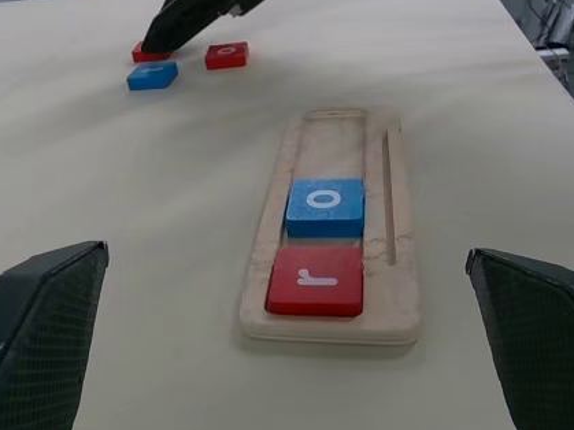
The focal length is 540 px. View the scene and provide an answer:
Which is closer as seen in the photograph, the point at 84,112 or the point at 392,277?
the point at 392,277

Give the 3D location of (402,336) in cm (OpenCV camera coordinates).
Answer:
(3.5, 3.7, 16.6)

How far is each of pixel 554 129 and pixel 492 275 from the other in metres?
0.207

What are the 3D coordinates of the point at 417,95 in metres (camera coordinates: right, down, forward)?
(0.075, -0.070, 0.322)

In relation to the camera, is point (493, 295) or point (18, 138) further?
point (18, 138)

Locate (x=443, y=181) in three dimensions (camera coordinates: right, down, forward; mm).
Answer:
(70, -15, 249)

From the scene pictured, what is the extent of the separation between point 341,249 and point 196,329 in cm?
5.9

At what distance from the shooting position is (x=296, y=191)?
0.224 meters

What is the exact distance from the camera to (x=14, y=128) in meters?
0.354

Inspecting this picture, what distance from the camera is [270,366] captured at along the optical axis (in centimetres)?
17.6

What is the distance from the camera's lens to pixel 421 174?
256 millimetres

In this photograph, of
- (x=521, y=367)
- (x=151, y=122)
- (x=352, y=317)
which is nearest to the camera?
(x=521, y=367)

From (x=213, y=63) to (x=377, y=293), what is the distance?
0.263 m

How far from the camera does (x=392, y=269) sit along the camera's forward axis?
0.188m

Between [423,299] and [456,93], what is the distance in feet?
0.542

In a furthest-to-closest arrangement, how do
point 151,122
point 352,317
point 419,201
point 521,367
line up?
point 151,122 → point 419,201 → point 352,317 → point 521,367

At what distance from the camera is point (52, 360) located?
7.1 centimetres

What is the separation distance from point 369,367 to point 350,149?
119mm

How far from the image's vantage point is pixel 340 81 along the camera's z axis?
1.133ft

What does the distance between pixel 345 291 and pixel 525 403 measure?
92 millimetres

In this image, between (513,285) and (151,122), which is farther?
(151,122)

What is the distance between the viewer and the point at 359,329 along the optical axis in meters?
0.168

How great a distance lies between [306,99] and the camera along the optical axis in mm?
333
